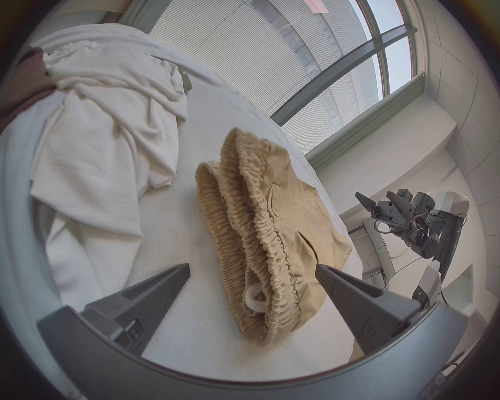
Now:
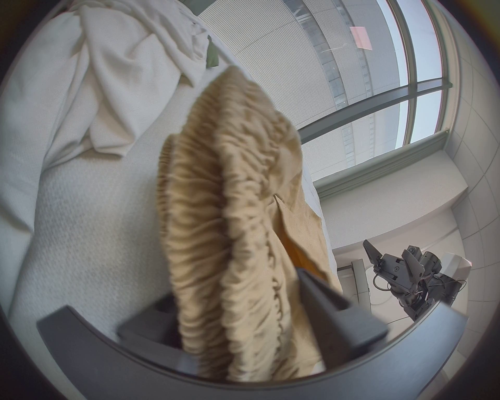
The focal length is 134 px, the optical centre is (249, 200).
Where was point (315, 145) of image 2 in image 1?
[299, 118]
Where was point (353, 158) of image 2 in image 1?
[339, 122]
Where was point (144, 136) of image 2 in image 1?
[175, 169]
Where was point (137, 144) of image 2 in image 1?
[175, 175]
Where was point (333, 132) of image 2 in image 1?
[313, 101]
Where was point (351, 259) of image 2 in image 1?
[361, 219]
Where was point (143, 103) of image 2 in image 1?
[170, 151]
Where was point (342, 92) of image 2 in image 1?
[311, 59]
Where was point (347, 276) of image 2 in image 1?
[361, 236]
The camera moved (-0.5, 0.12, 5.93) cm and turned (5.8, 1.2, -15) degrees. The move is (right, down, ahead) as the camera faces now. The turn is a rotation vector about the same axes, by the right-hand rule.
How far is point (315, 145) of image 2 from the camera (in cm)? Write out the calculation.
In image 1: (299, 118)
Lens distortion: too large to triangulate
Depth by eye ≈ 129.3 cm
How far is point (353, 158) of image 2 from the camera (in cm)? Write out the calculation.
In image 1: (339, 122)
Lens distortion: too large to triangulate
Depth by eye ≈ 140.6 cm
